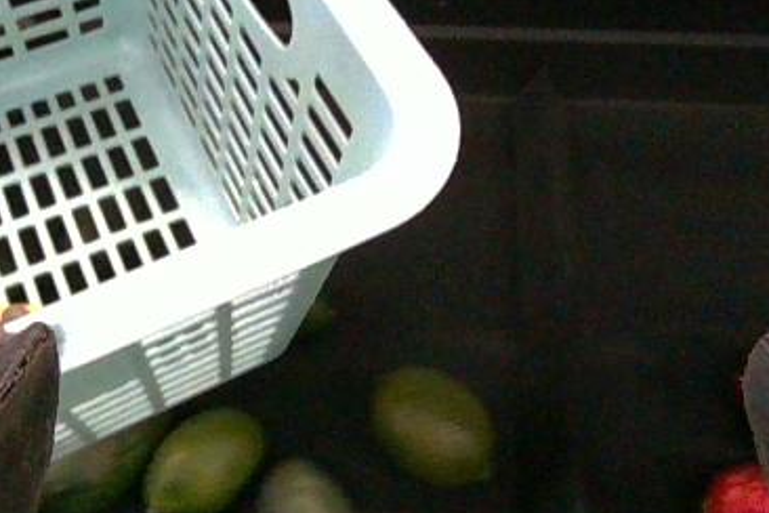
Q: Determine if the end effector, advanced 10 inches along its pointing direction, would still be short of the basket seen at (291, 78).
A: nope
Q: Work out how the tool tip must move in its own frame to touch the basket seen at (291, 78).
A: 0.9 inches to the left, 2.0 inches down, 7.7 inches forward
